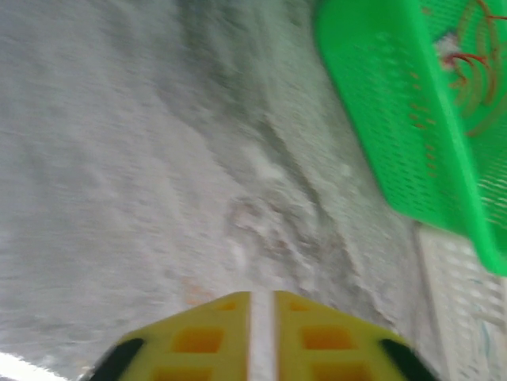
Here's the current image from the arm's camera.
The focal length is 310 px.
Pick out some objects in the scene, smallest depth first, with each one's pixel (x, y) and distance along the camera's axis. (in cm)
- green plastic basket: [381, 56], 17.7 cm
- white plastic basket: [470, 302], 28.7 cm
- red wire: [465, 56], 32.2 cm

